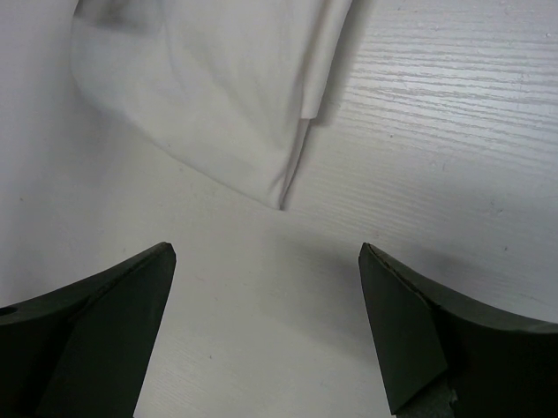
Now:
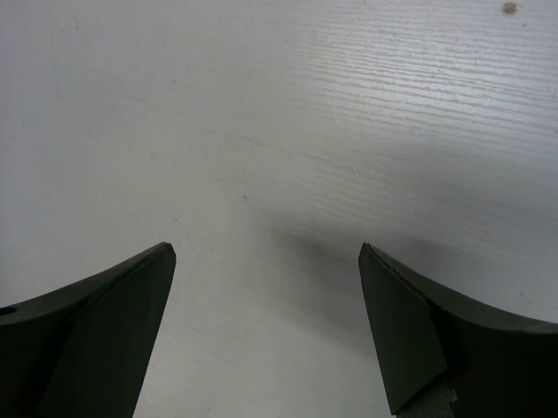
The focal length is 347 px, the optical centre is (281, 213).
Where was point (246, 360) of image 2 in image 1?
[244, 301]
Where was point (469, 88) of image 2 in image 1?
[430, 14]
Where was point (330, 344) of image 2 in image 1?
[320, 275]
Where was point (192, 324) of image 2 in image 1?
[195, 271]
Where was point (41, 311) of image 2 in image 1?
on the gripper
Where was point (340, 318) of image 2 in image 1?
[328, 248]
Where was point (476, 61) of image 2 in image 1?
out of view
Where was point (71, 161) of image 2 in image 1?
[92, 128]
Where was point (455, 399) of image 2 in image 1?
on the gripper
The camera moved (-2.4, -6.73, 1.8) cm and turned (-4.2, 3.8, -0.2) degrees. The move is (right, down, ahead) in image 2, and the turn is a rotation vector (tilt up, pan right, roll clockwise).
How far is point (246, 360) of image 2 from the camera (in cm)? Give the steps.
Same point in image 1: (244, 301)
Lens distortion: small
With the camera's turn undone = (244, 301) rotated by (4.2, -3.8, 0.2) degrees = (221, 275)
Disparity in y = 275 − 360 = -85 px
Pixels from centre = 275 − 213 = 62 px
Depth = (focal length × move down − pixels from centre × move ahead) ÷ disparity = (347 × (-6.73) − 62 × 1.8) ÷ (-85) = (-2335.31 − 111.6) ÷ (-85) = -2446.91 ÷ (-85) = 28.8 cm
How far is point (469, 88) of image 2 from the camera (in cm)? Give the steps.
Same point in image 1: (430, 14)
Lens distortion: small
With the camera's turn undone = (430, 14) rotated by (4.2, -3.8, 0.2) degrees = (410, -15)
Disparity in y = -15 − 88 = -103 px
Pixels from centre = -15 − 213 = -228 px
Depth = (focal length × move down − pixels from centre × move ahead) ÷ disparity = (347 × (-6.73) − (-228) × 1.8) ÷ (-103) = (-2335.31 − (-410.4)) ÷ (-103) = -1924.91 ÷ (-103) = 18.7 cm
